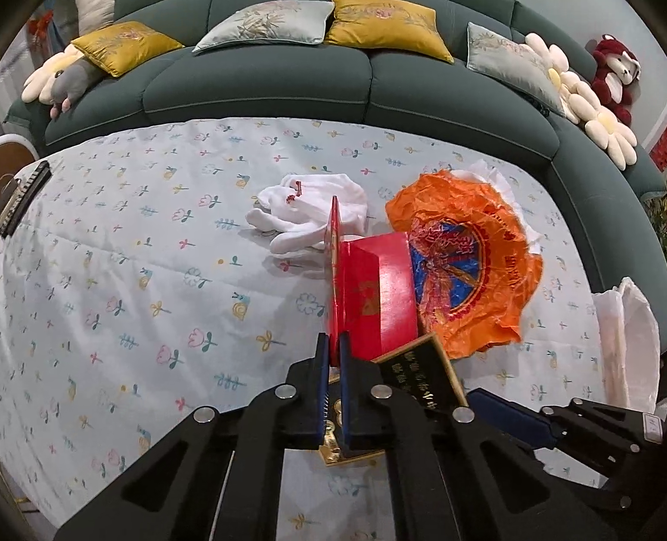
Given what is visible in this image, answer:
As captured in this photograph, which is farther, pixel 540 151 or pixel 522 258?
pixel 540 151

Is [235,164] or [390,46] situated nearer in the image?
[235,164]

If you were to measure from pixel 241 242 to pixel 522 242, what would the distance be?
0.22 metres

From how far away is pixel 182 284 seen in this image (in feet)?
0.63

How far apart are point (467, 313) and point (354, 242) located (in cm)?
9.1

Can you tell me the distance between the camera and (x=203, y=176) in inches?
9.85

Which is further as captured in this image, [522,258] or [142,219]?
[142,219]

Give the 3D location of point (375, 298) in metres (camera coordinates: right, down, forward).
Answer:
(0.026, 0.017, 0.161)

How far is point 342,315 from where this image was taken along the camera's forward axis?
0.472 ft

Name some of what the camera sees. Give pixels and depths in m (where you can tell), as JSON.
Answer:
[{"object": "red carton", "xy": [371, 293], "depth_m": 0.164}, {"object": "white bag", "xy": [630, 336]}, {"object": "floral tablecloth", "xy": [117, 272], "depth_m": 0.189}, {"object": "orange plastic bag", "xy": [475, 267], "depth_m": 0.161}]

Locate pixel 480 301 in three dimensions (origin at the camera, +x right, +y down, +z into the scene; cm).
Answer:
(9.8, 2.0, 15.7)

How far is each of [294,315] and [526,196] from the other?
0.35 meters

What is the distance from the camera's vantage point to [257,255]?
0.694 ft

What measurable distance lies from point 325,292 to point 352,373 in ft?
0.38

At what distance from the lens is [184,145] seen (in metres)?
0.28

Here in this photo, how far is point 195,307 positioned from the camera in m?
0.18

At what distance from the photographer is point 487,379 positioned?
176mm

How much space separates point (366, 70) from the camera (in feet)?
1.90
